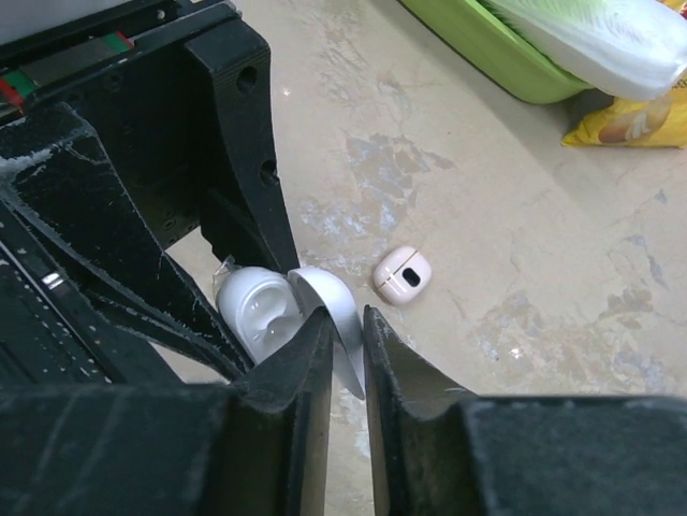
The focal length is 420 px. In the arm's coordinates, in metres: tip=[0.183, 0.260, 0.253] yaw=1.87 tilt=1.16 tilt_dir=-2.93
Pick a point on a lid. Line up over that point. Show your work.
Lid: pixel (316, 287)
Spot straight below the gripper: (348, 315)
Gap right in the picture ≈ -0.012 m
Gap up in the picture ≈ 0.007 m
Picture right, in the arm's axes = (cos(yaw), sin(yaw)) = (cos(1.87), sin(1.87)) = (-0.295, 0.956)
Picture up, in the arm's axes = (-sin(yaw), cos(yaw)) = (-0.956, -0.295)
Move = gap right × picture right + gap up × picture up = -0.012 × (-0.295, 0.956) + 0.007 × (-0.956, -0.295) = (-0.003, -0.014) m
New position = tip + move = (0.183, 0.260) + (-0.003, -0.014) = (0.180, 0.246) m
Distance to move = √((-0.003)² + (-0.014)²) = 0.014 m
Lined up before moving (within 0.02 m)? 0.014 < 0.02, so yes
